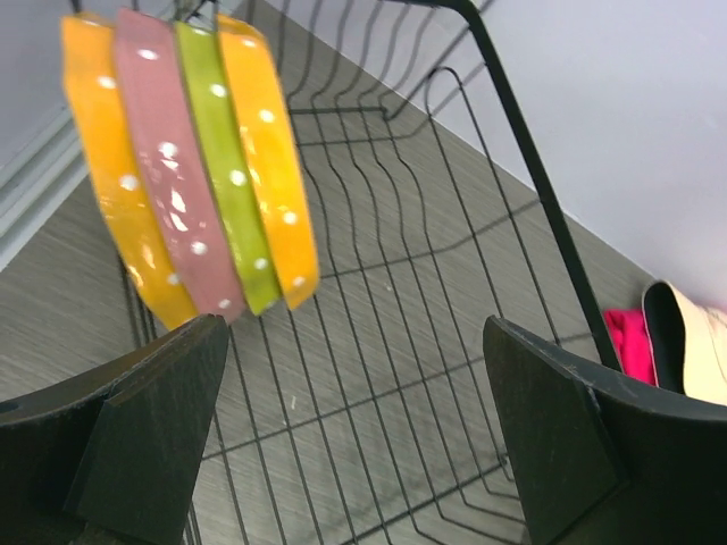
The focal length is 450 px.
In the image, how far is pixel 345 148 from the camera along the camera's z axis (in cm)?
47.5

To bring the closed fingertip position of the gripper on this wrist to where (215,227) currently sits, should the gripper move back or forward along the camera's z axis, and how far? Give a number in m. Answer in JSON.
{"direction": "forward", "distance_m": 0.071}

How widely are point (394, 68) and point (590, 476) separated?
0.499 meters

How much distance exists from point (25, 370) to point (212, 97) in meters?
0.248

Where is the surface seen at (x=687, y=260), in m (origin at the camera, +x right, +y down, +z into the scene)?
(0.417, -0.019, 0.569)

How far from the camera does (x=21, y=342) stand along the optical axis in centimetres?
31.8

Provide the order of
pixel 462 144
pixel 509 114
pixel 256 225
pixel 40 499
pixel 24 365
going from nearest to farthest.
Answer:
pixel 40 499 < pixel 256 225 < pixel 24 365 < pixel 509 114 < pixel 462 144

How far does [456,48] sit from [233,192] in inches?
13.49

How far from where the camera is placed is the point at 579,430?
86mm

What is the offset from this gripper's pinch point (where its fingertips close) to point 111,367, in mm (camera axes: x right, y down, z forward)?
(-53, 2, -50)

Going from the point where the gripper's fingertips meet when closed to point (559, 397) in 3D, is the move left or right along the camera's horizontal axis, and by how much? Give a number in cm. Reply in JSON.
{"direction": "right", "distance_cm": 4.5}

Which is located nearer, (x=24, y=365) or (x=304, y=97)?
(x=24, y=365)

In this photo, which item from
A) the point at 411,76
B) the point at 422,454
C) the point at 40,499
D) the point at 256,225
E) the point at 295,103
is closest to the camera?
the point at 40,499

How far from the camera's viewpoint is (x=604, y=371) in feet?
0.317

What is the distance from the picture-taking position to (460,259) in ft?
1.623

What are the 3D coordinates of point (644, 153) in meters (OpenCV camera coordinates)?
(0.297, -0.128, 0.468)

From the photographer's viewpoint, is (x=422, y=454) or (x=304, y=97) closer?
(x=422, y=454)

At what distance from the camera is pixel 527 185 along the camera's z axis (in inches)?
22.41

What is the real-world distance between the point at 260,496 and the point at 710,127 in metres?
0.522

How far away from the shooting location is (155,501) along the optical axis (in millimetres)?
99

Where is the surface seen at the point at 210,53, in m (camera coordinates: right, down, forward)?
(-0.080, -0.114, 0.228)

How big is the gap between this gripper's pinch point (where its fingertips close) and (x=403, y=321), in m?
0.298

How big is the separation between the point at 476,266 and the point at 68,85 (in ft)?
1.336

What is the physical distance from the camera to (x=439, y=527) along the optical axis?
40.0 centimetres

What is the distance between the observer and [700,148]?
439mm

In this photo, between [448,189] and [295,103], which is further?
[448,189]

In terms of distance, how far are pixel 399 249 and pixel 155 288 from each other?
11.28 inches
